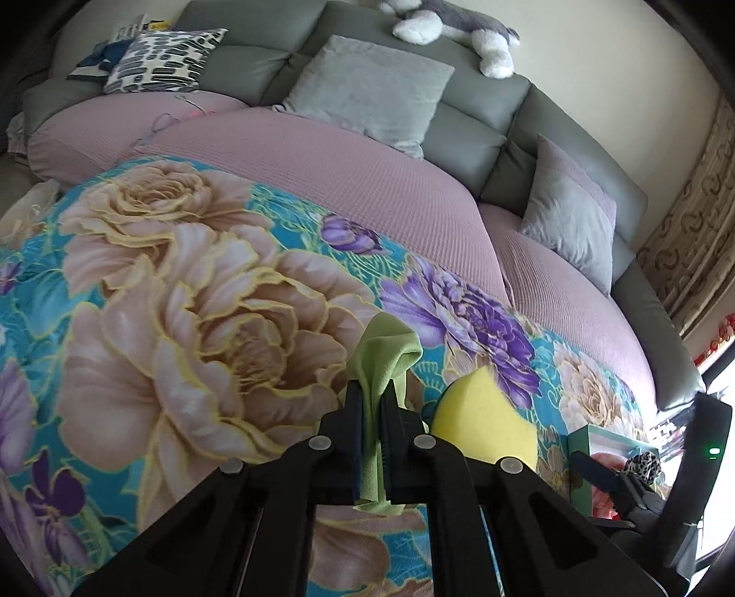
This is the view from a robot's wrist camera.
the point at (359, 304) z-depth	23.6 centimeters
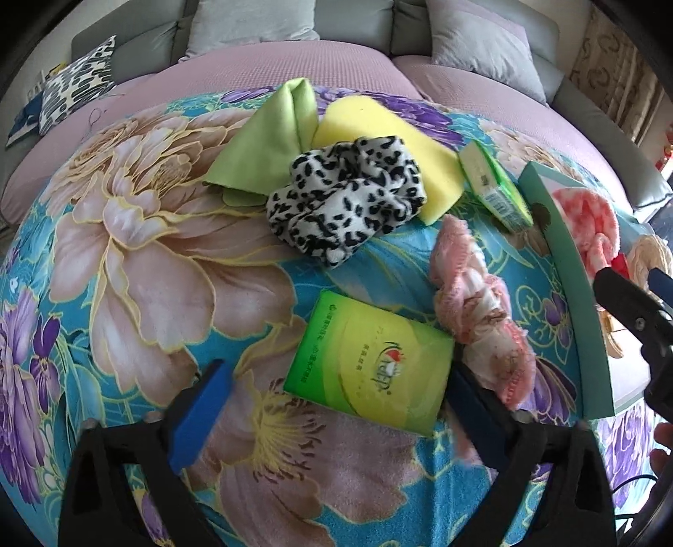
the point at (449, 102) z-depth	33.8 centimeters
